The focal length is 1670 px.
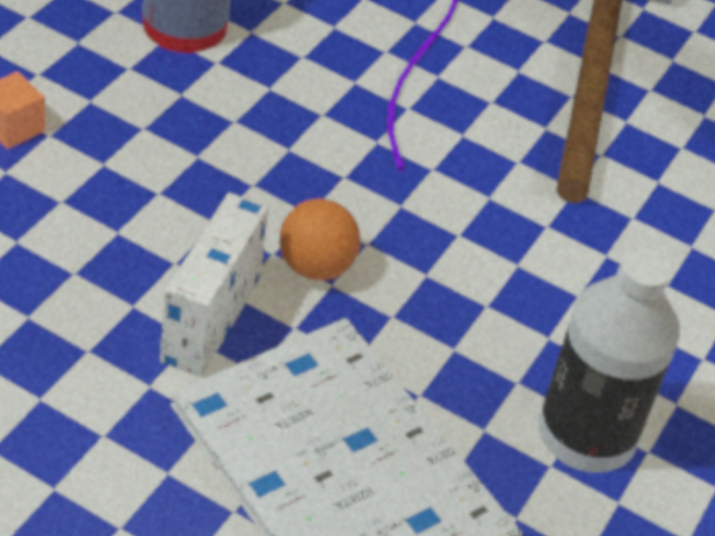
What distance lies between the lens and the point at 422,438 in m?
1.07

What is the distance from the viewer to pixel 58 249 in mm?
1163

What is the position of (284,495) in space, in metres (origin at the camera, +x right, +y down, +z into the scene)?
(-0.044, 0.139, 1.032)

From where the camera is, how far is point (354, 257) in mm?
1152

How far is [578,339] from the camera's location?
1024 millimetres

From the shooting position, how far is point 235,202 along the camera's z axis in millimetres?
1114

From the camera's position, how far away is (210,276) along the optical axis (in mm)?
1067

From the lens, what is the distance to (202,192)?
47.98 inches

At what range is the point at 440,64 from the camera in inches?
53.22

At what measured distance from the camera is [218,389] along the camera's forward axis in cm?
108.2
